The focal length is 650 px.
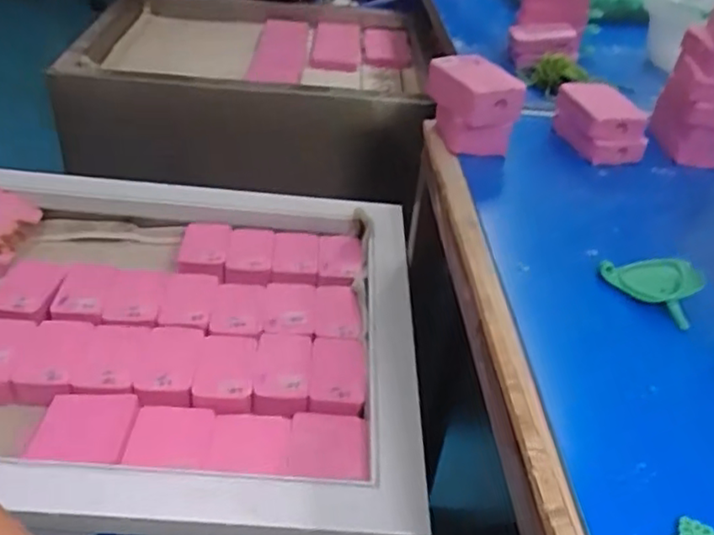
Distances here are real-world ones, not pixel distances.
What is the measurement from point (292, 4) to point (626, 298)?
88.6cm

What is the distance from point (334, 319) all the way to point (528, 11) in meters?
0.390

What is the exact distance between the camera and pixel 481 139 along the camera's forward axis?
494 mm

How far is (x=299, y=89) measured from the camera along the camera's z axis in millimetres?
808

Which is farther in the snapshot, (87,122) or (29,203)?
(87,122)

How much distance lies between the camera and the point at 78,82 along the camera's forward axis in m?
0.827

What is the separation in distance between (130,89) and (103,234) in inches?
9.24

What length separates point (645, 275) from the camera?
1.232 ft

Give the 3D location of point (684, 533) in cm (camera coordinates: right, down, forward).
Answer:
(12.5, 10.2, 25.0)

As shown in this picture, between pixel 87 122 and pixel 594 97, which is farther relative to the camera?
pixel 87 122

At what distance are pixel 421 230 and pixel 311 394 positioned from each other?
0.191 metres

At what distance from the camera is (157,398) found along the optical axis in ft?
1.666

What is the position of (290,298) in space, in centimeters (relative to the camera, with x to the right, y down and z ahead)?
(-6.3, 2.9, 61.1)

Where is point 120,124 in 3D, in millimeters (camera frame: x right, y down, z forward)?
(-324, -197, 898)

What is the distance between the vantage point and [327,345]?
56.9 centimetres

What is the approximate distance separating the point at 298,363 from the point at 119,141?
567 millimetres

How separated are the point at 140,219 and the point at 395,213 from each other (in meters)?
0.276

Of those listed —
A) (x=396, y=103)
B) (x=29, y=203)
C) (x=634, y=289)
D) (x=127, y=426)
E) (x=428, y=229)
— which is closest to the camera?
(x=634, y=289)

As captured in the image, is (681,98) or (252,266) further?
(252,266)

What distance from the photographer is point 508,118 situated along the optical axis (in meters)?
0.487

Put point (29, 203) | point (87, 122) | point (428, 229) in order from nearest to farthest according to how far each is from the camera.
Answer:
point (428, 229) < point (29, 203) < point (87, 122)

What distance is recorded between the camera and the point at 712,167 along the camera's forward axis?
0.520m

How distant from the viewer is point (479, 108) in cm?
47.7
